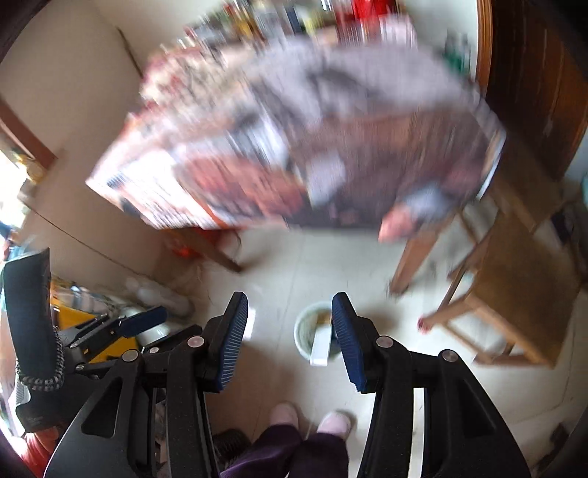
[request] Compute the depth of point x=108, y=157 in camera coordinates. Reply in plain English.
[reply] Depth: 16.7 in.
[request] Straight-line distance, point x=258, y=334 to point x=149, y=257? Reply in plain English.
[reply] It's about 27.5 in.
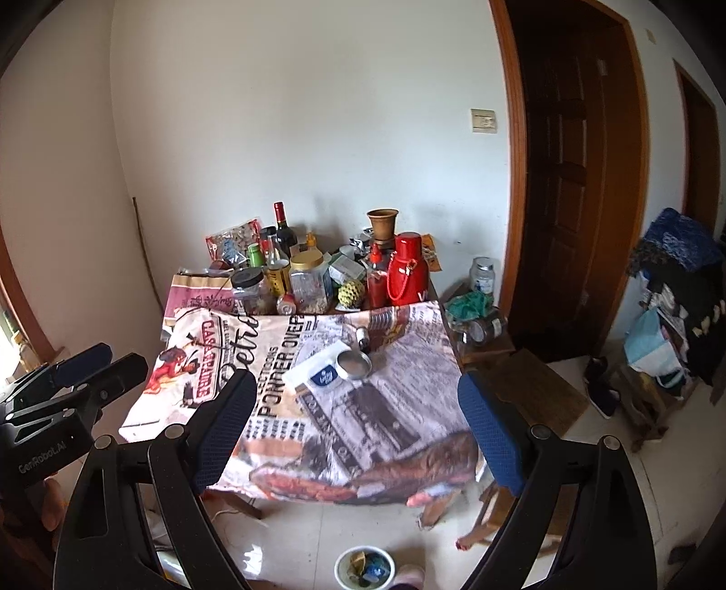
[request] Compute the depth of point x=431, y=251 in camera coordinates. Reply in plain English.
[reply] Depth: 35.8 in.
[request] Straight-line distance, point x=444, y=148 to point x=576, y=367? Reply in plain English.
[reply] It's about 55.6 in.
